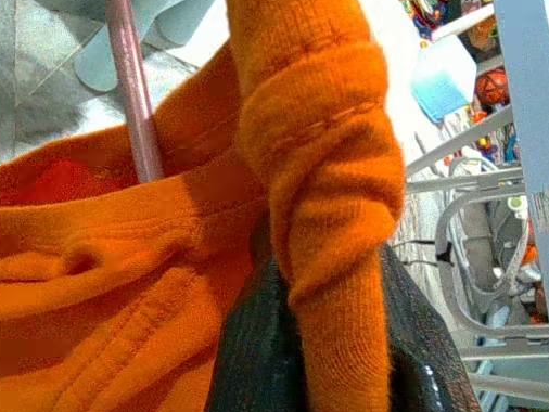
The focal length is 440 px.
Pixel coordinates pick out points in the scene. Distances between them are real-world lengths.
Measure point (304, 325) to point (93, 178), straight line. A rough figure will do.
9 centimetres.

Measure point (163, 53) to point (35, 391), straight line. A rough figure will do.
104 centimetres.

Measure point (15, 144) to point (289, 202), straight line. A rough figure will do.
88 centimetres.

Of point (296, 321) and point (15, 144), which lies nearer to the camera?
Point (296, 321).

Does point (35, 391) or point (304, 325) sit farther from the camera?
Point (35, 391).

